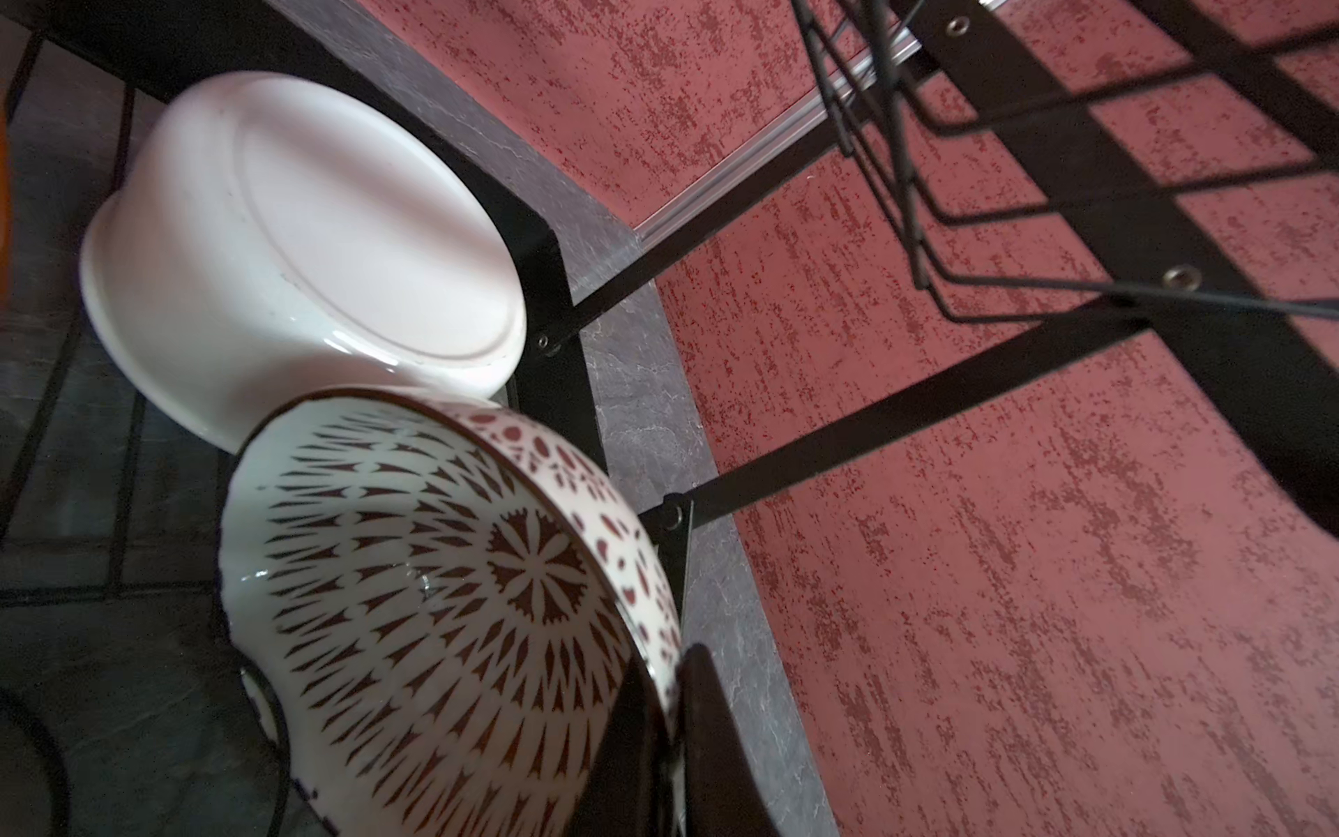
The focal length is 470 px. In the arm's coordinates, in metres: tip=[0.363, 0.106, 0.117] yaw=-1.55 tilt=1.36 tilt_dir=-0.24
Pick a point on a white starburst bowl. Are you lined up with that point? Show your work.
White starburst bowl: pixel (448, 600)
Going straight down, the gripper lands at: (454, 732)
Offset right in the picture ≈ -0.014 m
Offset up in the picture ≈ 0.028 m
Picture right, in the arm's axes = (cos(yaw), sin(yaw)) = (cos(-1.55), sin(-1.55)) = (0.021, -1.000)
Picture up, in the arm's axes = (-sin(yaw), cos(yaw)) = (1.000, 0.021)
Move = offset right * picture right + offset up * picture up = -0.014 * (0.021, -1.000) + 0.028 * (1.000, 0.021) = (0.028, 0.015) m
New position = tip + move = (0.363, 0.106) + (0.028, 0.015) = (0.391, 0.121) m
Length of the move = sqrt(0.028^2 + 0.015^2) = 0.032 m
Lined up (within 0.02 m)? 0.032 >= 0.02, so no
